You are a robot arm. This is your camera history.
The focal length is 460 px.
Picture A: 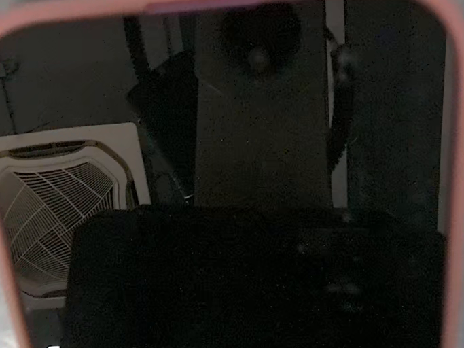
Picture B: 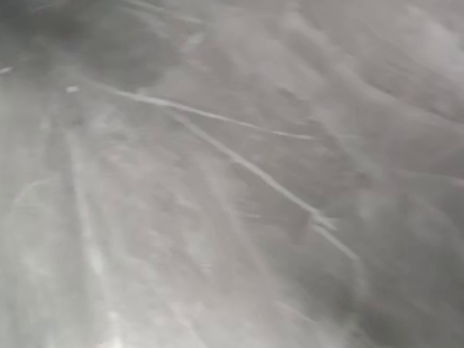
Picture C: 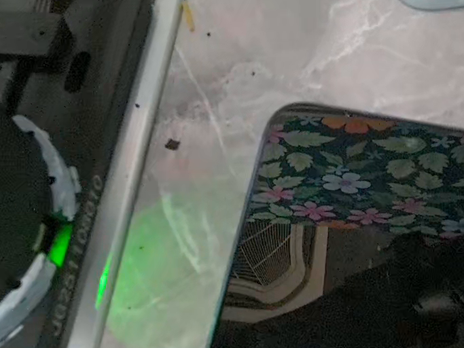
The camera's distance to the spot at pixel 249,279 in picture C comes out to 0.129m.
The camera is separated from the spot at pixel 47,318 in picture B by 0.197m.
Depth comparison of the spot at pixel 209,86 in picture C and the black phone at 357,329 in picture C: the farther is the spot at pixel 209,86 in picture C.
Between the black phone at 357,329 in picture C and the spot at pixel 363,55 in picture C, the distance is 0.088m.
